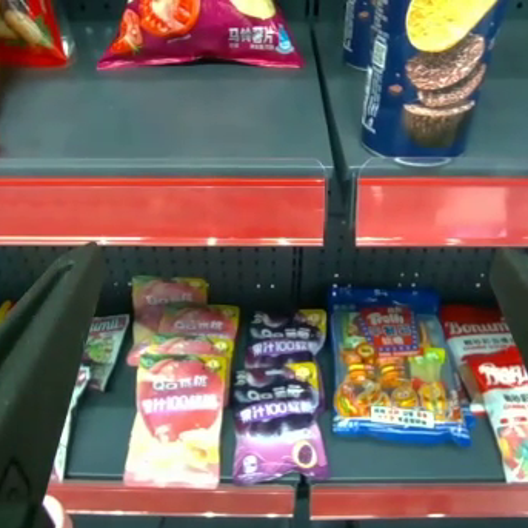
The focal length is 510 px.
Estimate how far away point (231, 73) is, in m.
0.408
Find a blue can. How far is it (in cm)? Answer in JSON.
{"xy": [357, 37], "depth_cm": 40.3}
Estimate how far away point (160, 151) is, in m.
0.313
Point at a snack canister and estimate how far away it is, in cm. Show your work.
Pixel: (436, 33)
Endpoints: (370, 72), (480, 85)
Size in the image = sqrt((480 - 370)^2 + (85 - 72)^2) = 111 px
Physical size: about 6.0 cm
Depth = focal length * physical size / size in the image = 510 * 6.0 / 111 = 27.6 cm
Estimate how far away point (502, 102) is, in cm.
36.9
